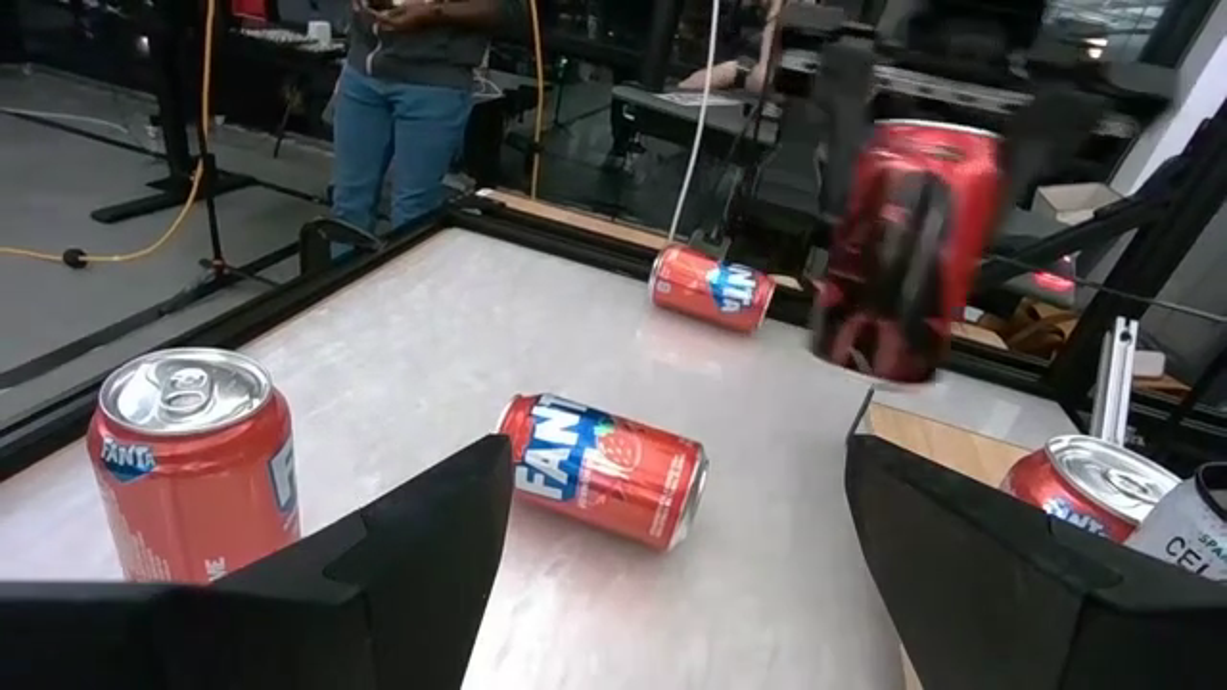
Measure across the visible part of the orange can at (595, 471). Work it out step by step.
Physical size: about 6.4 cm
Edges: (579, 518), (616, 414)
Apparent size = sqrt((616 - 579)^2 + (518 - 414)^2) = 110 px
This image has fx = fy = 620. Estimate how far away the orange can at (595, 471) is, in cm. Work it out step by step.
Distance from the camera = focal length * physical size / apparent size = 620 * 6.4 / 110 = 36.1 cm
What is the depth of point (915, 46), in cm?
30.4
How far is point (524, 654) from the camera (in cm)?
30.1
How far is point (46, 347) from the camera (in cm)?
162.9
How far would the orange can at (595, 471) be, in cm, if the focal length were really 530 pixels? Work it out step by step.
Distance from the camera = focal length * physical size / apparent size = 530 * 6.4 / 110 = 30.8 cm
